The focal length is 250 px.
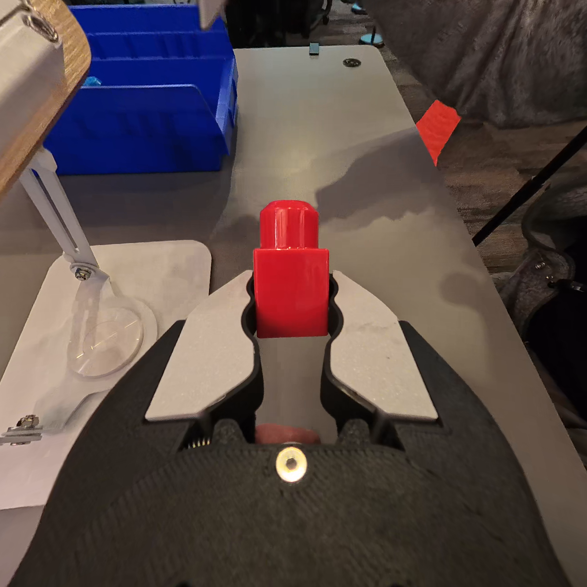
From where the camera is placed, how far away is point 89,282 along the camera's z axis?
0.811 ft

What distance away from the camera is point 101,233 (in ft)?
0.939

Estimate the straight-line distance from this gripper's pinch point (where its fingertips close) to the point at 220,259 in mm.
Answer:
153

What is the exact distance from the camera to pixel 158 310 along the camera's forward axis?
0.786 ft

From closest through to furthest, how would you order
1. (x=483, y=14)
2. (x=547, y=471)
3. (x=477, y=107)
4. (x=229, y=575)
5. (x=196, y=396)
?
(x=229, y=575)
(x=196, y=396)
(x=547, y=471)
(x=483, y=14)
(x=477, y=107)

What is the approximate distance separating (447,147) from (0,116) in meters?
2.097

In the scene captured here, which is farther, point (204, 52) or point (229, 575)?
point (204, 52)

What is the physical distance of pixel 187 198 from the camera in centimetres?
31.2

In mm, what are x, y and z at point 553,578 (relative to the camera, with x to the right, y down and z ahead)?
(42, 46, 39)

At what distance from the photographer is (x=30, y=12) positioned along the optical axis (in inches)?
4.42

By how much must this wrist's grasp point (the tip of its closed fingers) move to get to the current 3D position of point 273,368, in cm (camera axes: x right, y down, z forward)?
(-1.8, 7.7, 7.5)

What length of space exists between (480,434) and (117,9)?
22.37 inches

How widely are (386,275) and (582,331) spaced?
19.4 cm

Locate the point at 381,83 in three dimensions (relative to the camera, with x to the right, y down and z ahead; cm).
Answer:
(15.7, -37.8, 44.2)

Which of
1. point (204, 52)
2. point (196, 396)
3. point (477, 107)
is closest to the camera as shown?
point (196, 396)

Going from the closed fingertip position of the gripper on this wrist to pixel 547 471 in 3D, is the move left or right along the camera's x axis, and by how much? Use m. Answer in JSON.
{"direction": "right", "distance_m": 0.190}

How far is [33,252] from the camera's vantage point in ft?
0.897

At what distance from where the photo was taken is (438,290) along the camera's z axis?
0.253 metres

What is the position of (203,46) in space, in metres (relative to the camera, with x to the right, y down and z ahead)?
(-0.133, -0.365, 0.364)

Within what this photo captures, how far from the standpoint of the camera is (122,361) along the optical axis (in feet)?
0.686

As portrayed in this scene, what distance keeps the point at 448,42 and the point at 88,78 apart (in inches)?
17.02

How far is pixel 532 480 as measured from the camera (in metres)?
0.182

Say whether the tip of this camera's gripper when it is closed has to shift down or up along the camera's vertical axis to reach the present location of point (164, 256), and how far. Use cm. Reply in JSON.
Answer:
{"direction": "up", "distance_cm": 3.0}

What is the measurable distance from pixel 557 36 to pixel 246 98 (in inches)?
15.14

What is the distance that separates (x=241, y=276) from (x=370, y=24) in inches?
149.83

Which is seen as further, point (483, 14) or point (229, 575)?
point (483, 14)

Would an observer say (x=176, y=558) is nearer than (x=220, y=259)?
Yes
